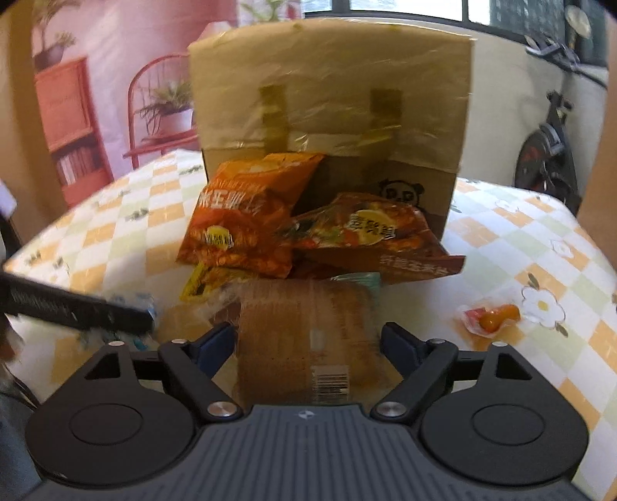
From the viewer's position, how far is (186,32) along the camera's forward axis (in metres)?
0.804

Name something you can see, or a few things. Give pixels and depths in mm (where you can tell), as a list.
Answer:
- wrapped brown bread loaf [305,339]: 127 mm
- clear wrapper [494,316]

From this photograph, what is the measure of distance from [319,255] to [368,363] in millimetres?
94

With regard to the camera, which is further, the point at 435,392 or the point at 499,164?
the point at 499,164

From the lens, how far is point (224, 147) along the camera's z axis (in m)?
0.314

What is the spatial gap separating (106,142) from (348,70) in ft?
3.287

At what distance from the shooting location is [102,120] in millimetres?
763

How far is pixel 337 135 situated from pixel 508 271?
0.732 ft

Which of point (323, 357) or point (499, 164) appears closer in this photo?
point (323, 357)

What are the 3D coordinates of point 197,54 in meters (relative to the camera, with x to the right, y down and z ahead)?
(-0.120, -0.225, 0.248)

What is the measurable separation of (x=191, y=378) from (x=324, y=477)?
45 millimetres

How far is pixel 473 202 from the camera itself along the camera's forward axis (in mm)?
364

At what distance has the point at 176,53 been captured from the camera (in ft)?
2.730

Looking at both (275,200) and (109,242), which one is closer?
(275,200)

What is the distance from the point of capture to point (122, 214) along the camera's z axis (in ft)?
1.263

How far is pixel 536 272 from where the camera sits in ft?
0.788

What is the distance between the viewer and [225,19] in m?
0.872

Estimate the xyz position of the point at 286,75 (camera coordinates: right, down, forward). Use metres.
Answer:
(-0.017, -0.171, 0.236)
